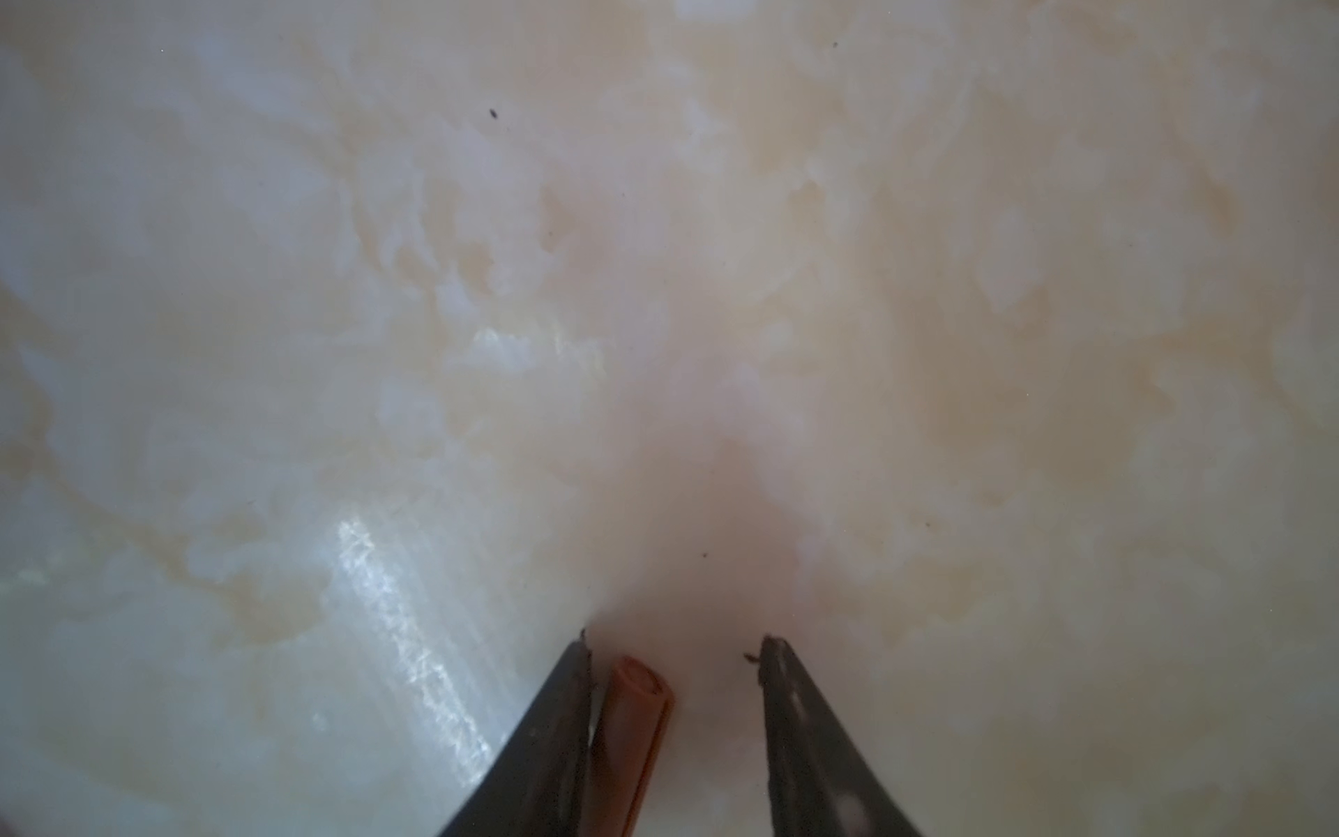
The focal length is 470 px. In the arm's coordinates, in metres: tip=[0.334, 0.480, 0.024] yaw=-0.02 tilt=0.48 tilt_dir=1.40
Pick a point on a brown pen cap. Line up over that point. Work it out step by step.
Brown pen cap: pixel (630, 724)
Where the gripper would land: (669, 652)
Gap right in the image: about -0.009 m
Gap up in the image: about -0.011 m
Image right, in the arm's axes = (cos(yaw), sin(yaw)) = (cos(-0.02), sin(-0.02)) = (1.000, -0.020)
Image up, in the arm's axes = (-sin(yaw), cos(yaw)) = (0.020, 1.000)
Move = gap right * image right + gap up * image up = -0.009 * (1.000, -0.020) + (-0.011) * (0.020, 1.000) = (-0.009, -0.011) m
Target = tip + move = (0.334, 0.480) + (-0.009, -0.011) = (0.325, 0.469) m
Distance to move = sqrt((-0.009)^2 + (-0.011)^2) = 0.014 m
Lined up before moving (within 0.02 m)? 0.014 < 0.02, so yes
